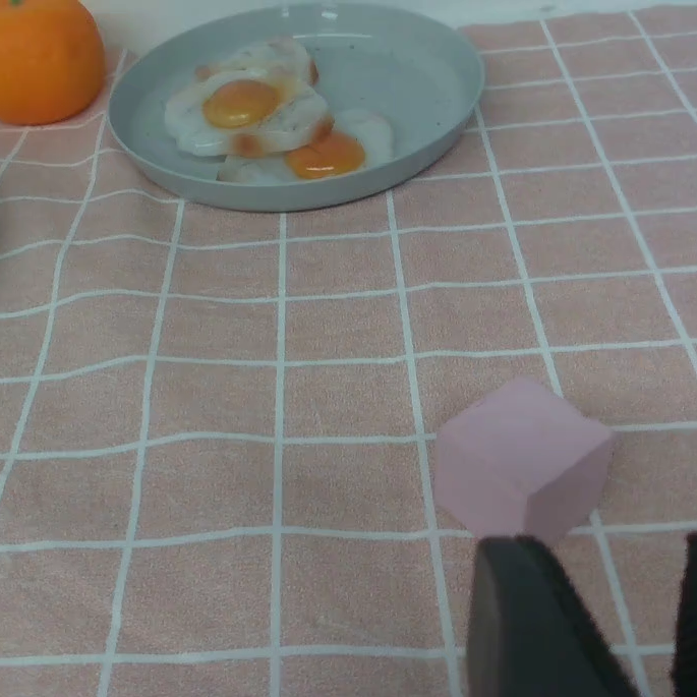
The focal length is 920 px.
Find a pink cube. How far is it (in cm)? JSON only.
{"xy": [524, 451], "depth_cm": 25.5}
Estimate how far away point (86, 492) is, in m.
0.309
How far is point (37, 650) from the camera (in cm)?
26.9
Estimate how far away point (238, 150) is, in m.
0.437
